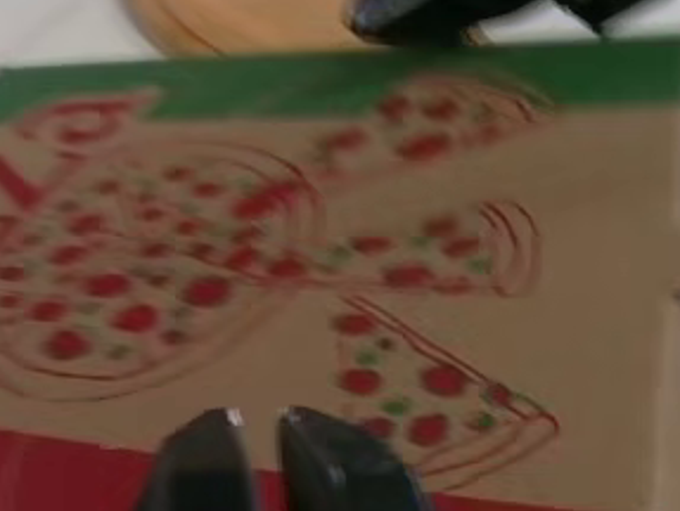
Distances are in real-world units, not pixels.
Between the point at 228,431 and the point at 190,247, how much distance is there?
0.107 meters

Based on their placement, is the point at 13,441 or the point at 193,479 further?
the point at 13,441

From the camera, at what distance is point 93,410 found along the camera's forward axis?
153 millimetres

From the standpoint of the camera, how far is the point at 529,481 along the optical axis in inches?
5.12

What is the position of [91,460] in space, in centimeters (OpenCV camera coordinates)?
(-3.9, 3.2, 14.3)

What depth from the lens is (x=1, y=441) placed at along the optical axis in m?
0.149

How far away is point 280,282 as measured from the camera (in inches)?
7.10

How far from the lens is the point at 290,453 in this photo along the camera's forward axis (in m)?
0.089

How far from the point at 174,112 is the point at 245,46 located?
0.655 feet

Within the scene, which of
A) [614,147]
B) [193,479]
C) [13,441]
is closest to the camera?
[193,479]

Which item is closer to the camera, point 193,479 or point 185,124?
point 193,479

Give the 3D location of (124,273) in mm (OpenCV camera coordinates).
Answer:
(-45, 4, 192)

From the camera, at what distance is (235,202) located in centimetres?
21.0

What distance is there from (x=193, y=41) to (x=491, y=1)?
8.84 inches

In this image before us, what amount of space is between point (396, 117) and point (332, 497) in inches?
6.53

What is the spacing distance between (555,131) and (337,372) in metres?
0.088

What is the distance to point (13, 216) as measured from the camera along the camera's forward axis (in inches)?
8.68

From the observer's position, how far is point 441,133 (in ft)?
0.729

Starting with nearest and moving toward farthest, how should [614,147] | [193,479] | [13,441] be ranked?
1. [193,479]
2. [13,441]
3. [614,147]

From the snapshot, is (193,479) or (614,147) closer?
(193,479)

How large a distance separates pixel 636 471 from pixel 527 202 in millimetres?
74

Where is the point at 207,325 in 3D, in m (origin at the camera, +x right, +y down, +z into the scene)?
(-0.024, 0.013, 0.171)

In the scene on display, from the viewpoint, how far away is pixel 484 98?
0.233 metres
